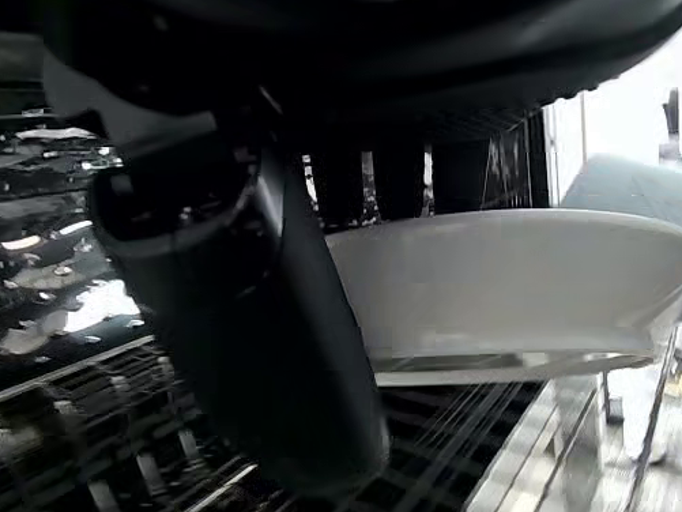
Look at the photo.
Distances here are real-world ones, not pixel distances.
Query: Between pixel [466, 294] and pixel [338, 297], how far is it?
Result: Roughly 0.037 meters.
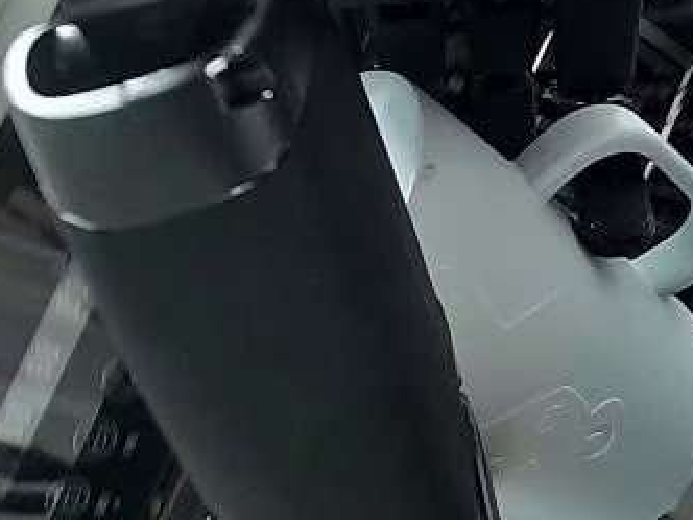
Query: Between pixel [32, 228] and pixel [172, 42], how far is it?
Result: Roughly 0.159 meters.
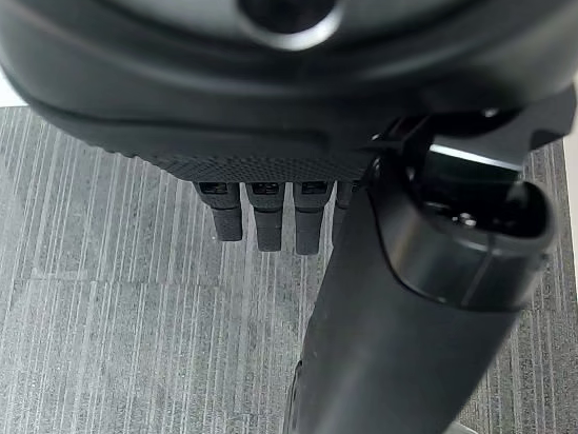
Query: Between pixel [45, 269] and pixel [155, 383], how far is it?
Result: Roughly 0.287 meters.
